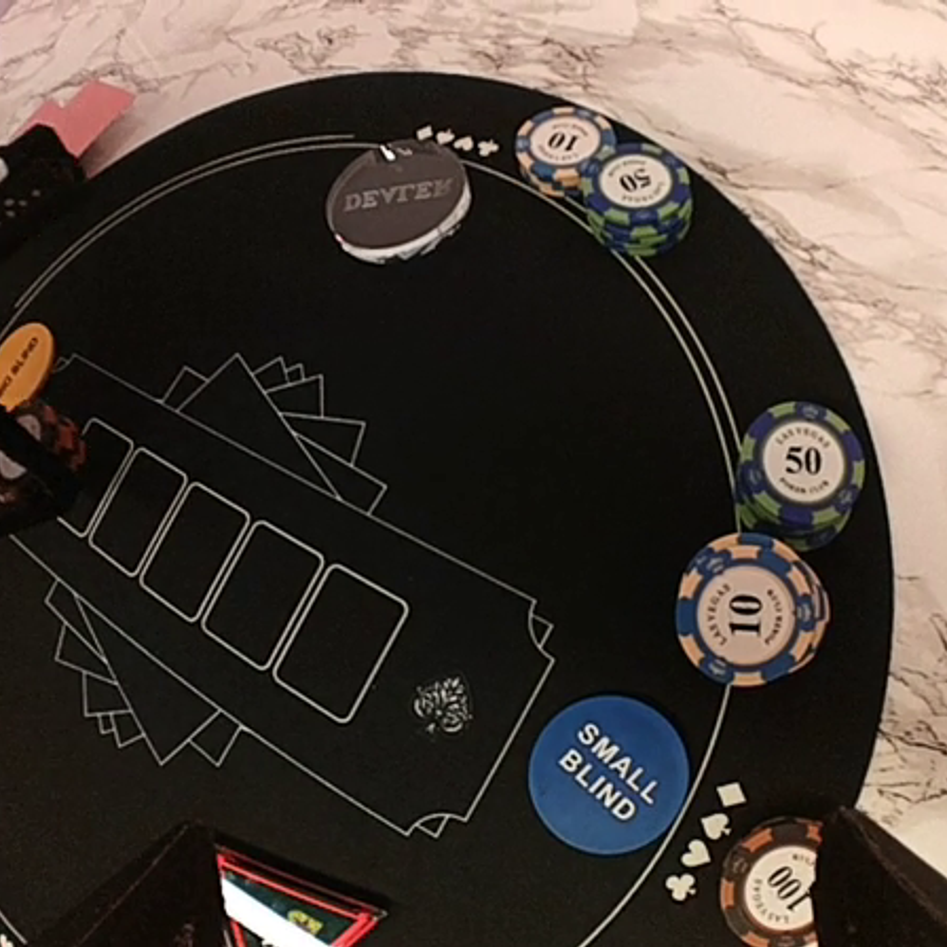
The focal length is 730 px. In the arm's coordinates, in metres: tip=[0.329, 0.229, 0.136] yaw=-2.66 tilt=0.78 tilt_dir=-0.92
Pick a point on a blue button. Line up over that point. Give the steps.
Blue button: pixel (607, 759)
Where the gripper would land: (581, 795)
Error right in the image ≈ 0.008 m
Error up in the image ≈ 0.011 m
Image right, in the arm's axes = (cos(yaw), sin(yaw)) = (cos(-2.66), sin(-2.66)) = (-0.886, -0.463)
Image up, in the arm's axes = (-sin(yaw), cos(yaw)) = (0.463, -0.886)
Move = error right × image right + error up × image up = 0.008 × (-0.886, -0.463) + 0.011 × (0.463, -0.886) = (-0.002, -0.013) m
Goal = tip + move = (0.329, 0.229) + (-0.002, -0.013) = (0.327, 0.216) m
Length of the move = √((-0.002)² + (-0.013)²) = 0.013 m
Already lined up (within 0.02 m)? 0.013 < 0.02, so yes
